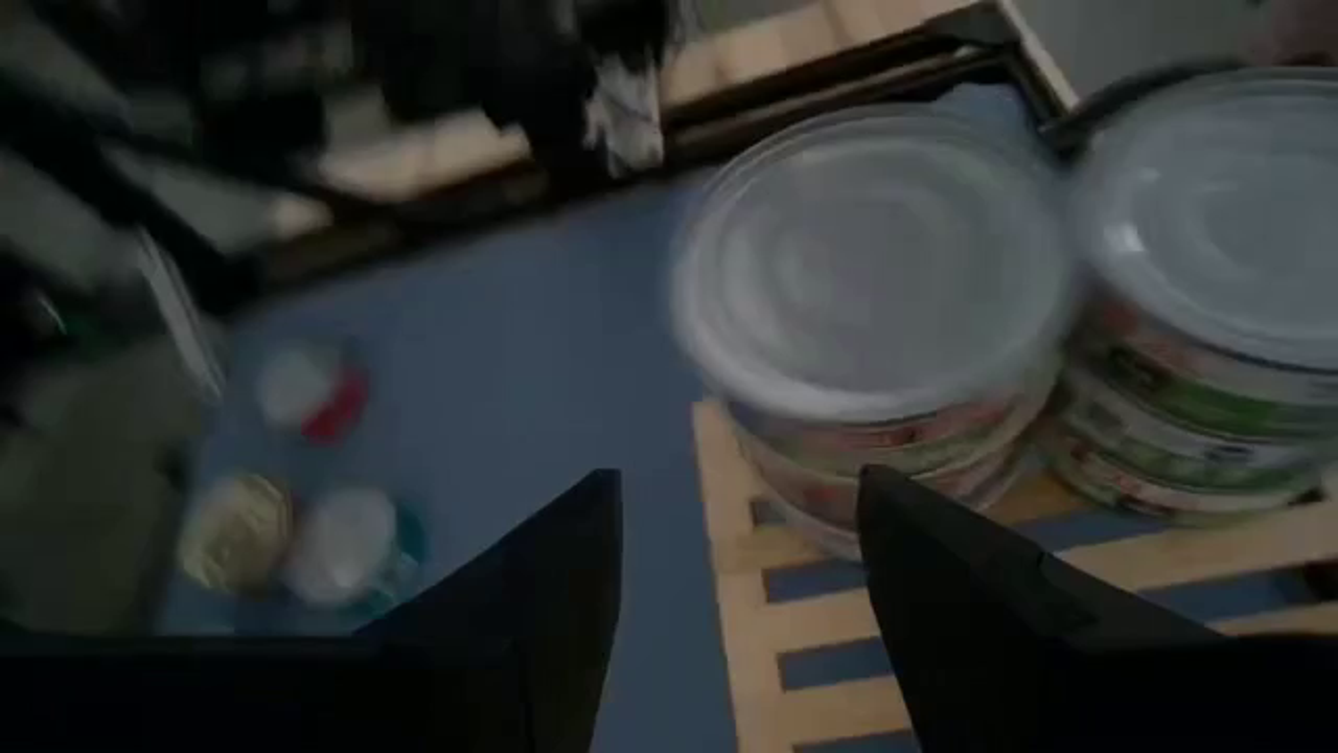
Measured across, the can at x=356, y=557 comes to 8.2 centimeters.
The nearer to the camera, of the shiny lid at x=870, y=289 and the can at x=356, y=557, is the shiny lid.
